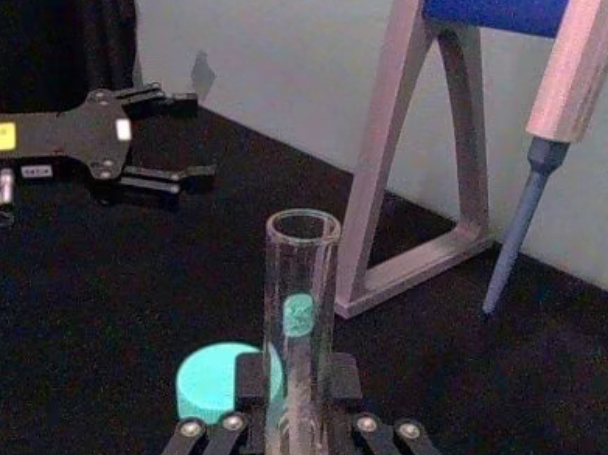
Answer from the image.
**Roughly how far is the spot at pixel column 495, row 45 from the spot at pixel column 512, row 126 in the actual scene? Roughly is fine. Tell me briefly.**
The distance is about 66 millimetres.

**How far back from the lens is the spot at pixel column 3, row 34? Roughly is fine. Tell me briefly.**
Close to 898 millimetres.

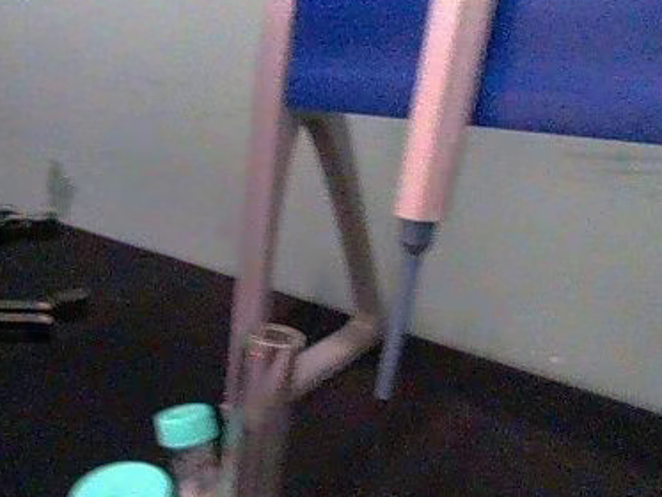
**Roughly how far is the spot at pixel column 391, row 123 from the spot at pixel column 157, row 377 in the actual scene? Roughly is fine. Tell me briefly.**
The distance is about 261 millimetres.

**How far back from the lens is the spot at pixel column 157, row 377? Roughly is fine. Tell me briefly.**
Close to 522 millimetres.

